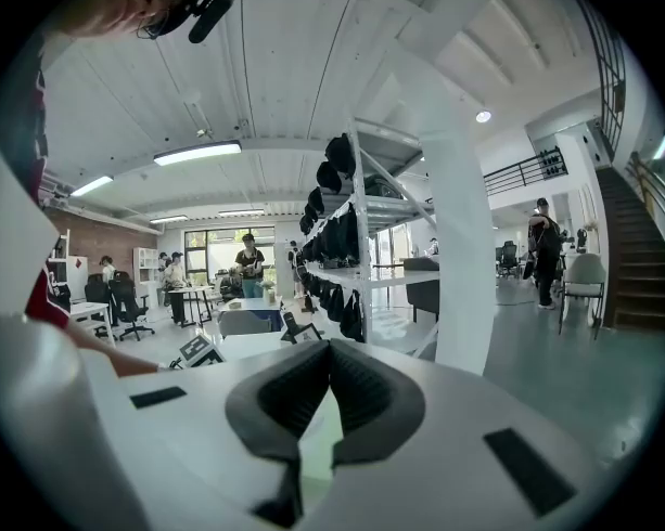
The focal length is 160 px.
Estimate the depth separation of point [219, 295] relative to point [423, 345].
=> From the viewpoint, point [219, 295] is farther than point [423, 345] by approximately 8.2 feet.
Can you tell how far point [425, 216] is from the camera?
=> From the viewpoint of this photo, point [425, 216] is 2.7 feet away.
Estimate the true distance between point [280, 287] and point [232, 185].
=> Point [280, 287] and point [232, 185] sit about 10.0 feet from each other.
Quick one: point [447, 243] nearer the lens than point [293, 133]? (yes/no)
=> Yes
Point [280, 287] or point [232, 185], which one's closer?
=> In the depth comparison of point [232, 185] and point [280, 287], the closer one is point [232, 185].
